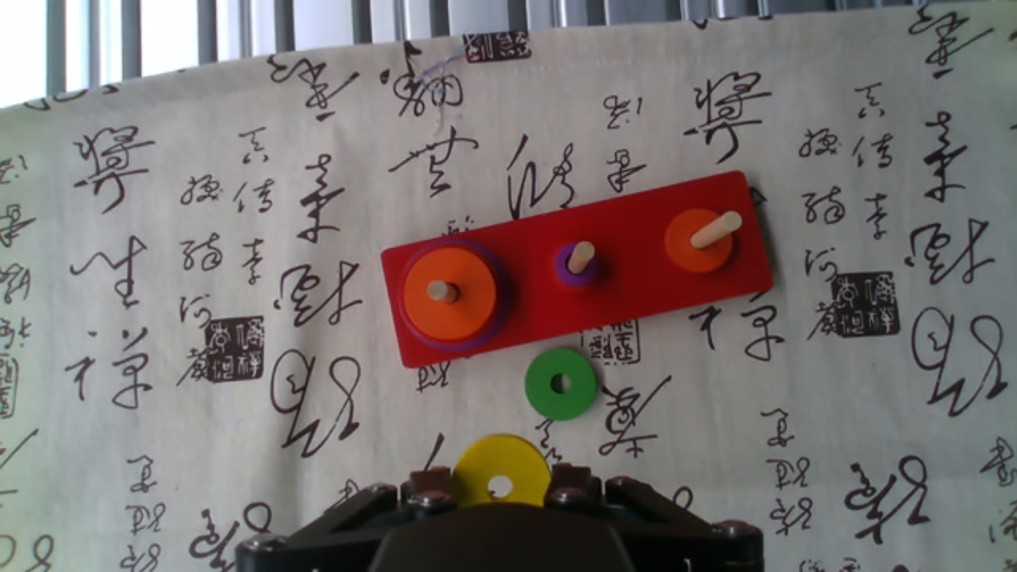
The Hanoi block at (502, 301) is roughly 5.7 centimeters across.
